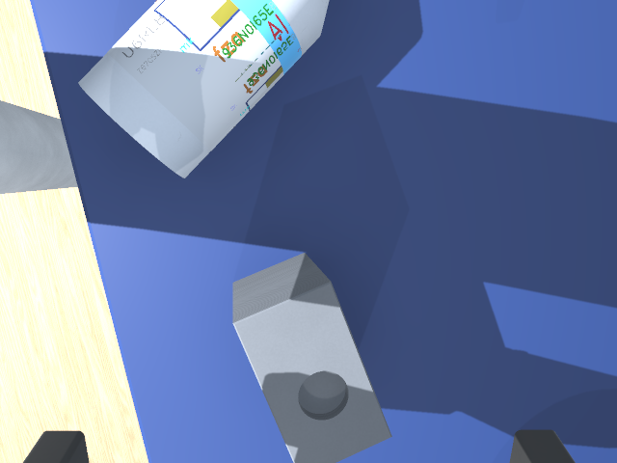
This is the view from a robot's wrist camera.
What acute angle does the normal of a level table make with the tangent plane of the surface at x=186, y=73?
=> 83 degrees
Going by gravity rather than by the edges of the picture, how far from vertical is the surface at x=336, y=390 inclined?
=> 90 degrees
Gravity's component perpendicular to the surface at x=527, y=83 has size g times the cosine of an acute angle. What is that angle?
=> 0 degrees
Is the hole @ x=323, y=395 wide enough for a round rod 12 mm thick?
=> yes
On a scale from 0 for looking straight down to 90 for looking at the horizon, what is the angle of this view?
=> 11 degrees
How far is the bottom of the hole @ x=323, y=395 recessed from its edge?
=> 5 mm
